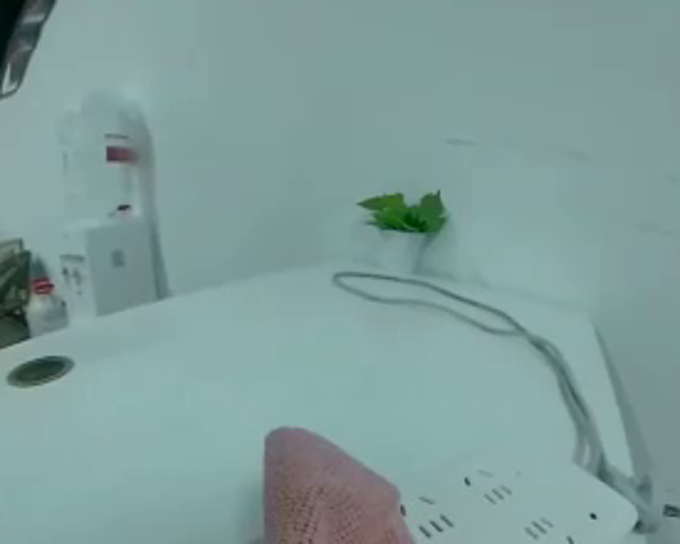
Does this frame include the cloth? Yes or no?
yes
